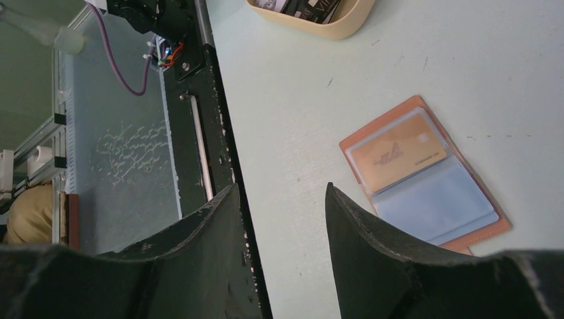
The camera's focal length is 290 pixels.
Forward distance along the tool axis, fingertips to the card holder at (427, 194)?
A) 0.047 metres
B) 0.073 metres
B

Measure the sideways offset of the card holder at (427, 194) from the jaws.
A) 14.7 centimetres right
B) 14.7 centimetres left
A

